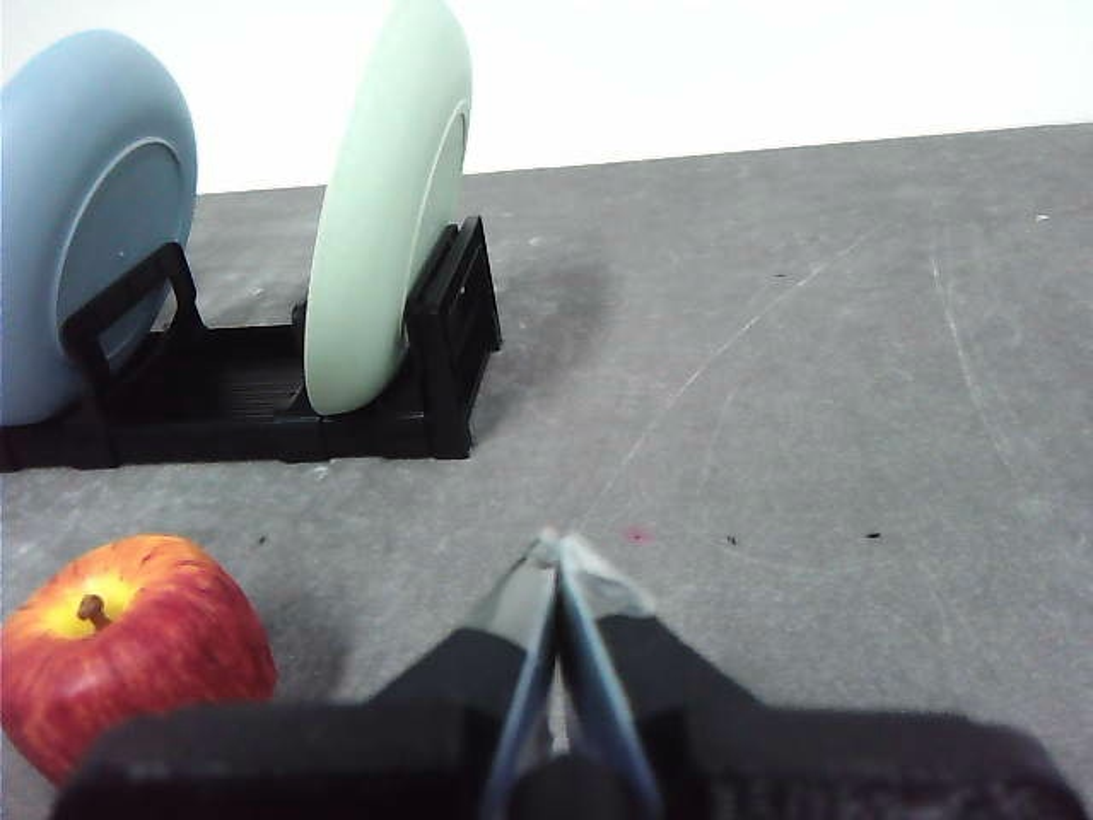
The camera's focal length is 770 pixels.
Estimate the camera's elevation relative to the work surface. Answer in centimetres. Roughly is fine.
It's 22 centimeters up.

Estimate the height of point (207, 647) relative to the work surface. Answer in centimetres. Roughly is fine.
Its height is 5 centimeters.

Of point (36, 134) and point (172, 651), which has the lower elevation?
It's point (172, 651).

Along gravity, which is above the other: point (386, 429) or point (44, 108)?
It's point (44, 108).

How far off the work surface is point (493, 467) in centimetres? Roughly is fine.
Its height is 0 centimeters.

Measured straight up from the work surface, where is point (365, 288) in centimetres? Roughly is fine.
Its height is 10 centimeters.

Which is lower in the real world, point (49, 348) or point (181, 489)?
It's point (181, 489).

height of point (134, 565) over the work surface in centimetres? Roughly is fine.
Its height is 7 centimeters.

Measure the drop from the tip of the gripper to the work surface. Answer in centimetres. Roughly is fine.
I'd estimate 12 centimeters.

